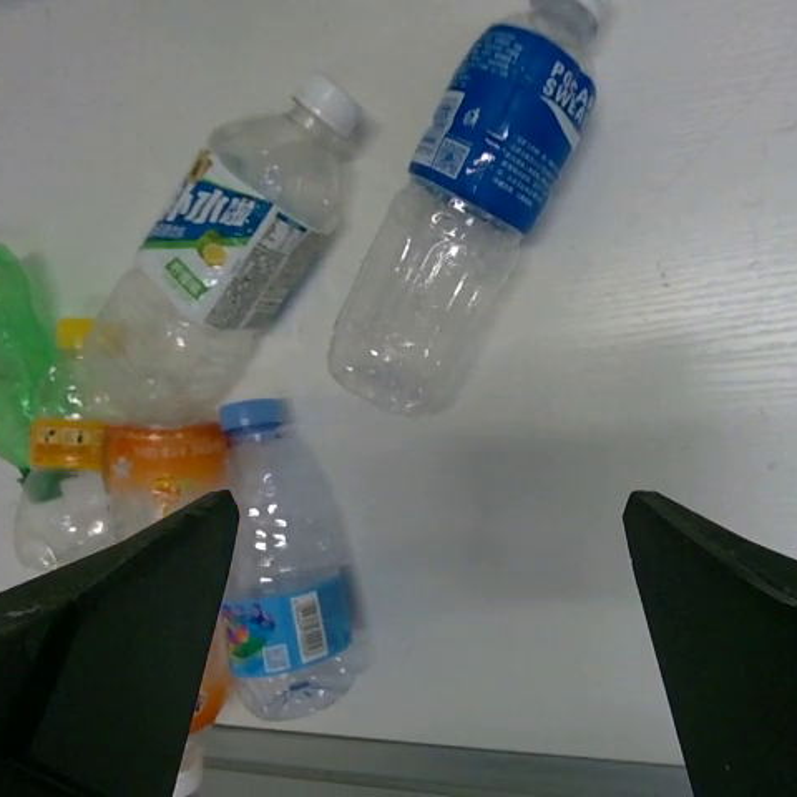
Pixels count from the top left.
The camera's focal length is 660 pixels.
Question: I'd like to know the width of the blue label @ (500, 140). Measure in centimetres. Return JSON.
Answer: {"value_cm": 5.7}

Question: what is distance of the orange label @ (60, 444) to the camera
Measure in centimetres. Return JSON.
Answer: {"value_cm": 36.5}

